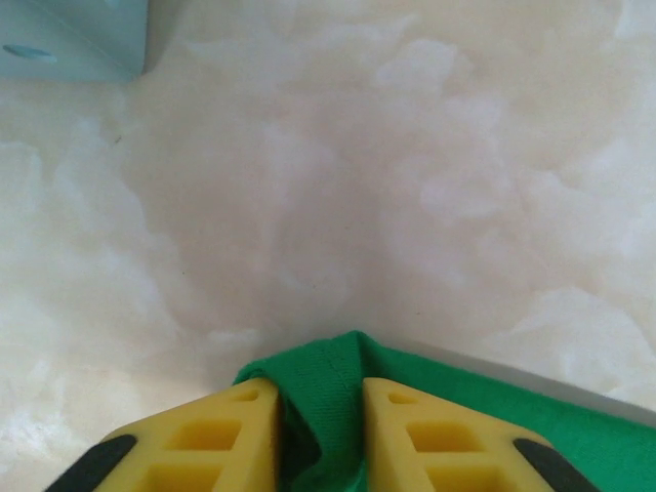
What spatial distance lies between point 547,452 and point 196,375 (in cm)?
8.4

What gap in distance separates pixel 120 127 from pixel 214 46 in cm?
3.3

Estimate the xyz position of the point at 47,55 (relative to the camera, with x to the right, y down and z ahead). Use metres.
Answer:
(-0.059, -0.042, 0.086)

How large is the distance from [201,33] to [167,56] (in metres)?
0.01

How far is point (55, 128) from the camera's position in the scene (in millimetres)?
109

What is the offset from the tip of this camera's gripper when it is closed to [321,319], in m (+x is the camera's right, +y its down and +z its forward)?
(-0.001, -0.016, 0.013)

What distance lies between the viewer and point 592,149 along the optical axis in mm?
101

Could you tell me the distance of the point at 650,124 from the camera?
0.10 metres

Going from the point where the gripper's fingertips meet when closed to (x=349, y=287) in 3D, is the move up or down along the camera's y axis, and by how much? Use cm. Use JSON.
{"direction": "up", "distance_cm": 2.4}

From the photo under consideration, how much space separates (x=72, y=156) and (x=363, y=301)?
88 millimetres

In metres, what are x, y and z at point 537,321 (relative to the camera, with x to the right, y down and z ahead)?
(0.056, 0.019, 0.104)

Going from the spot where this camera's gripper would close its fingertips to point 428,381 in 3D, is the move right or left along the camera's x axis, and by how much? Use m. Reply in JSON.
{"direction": "right", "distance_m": 0.027}

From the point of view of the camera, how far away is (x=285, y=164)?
0.11 metres

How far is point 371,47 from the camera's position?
0.340 ft

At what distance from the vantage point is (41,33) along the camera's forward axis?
74mm

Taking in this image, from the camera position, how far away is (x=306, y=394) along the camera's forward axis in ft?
0.27

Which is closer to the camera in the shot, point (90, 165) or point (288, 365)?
point (288, 365)

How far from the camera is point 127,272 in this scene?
10.9 cm

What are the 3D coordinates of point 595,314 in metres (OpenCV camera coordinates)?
(0.071, 0.017, 0.103)

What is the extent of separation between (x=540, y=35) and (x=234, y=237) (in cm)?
9.4

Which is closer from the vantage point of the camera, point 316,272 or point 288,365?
point 288,365

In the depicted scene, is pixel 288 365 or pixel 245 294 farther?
pixel 245 294

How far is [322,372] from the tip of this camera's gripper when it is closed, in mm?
11

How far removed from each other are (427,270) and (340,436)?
4.6 cm

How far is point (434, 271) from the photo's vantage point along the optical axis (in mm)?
105
